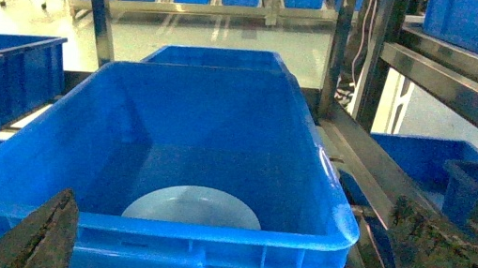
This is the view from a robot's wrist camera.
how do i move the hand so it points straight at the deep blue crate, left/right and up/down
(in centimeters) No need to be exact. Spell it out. five centimetres to the right / thirteen centimetres down
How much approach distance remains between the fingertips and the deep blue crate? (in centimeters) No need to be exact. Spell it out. ten centimetres
